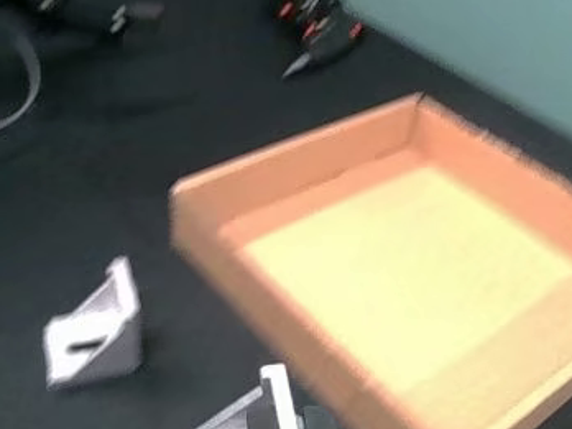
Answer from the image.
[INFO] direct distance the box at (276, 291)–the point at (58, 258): 13.4 cm
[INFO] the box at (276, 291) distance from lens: 30.2 cm
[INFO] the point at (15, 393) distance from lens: 28.7 cm
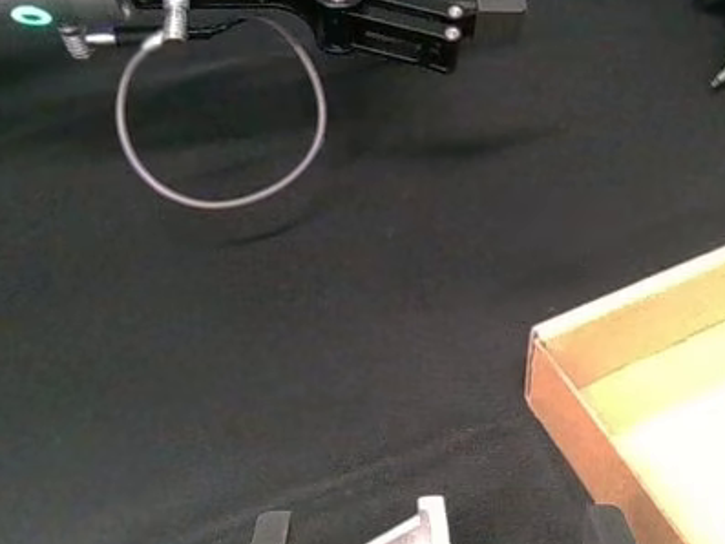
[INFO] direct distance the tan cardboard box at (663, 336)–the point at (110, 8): 23.7 cm
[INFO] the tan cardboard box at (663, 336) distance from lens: 25.7 cm
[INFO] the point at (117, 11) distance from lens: 27.3 cm
